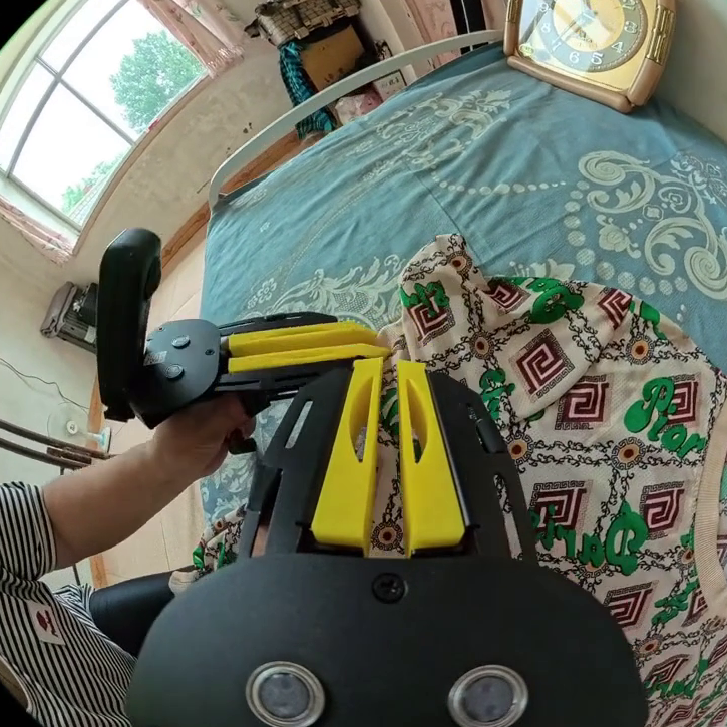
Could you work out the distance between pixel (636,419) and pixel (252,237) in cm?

52.9 cm

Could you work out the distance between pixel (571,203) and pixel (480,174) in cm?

10.6 cm

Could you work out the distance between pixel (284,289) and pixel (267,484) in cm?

29.5 cm

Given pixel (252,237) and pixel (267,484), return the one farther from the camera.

pixel (252,237)

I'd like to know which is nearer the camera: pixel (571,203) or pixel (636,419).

pixel (636,419)

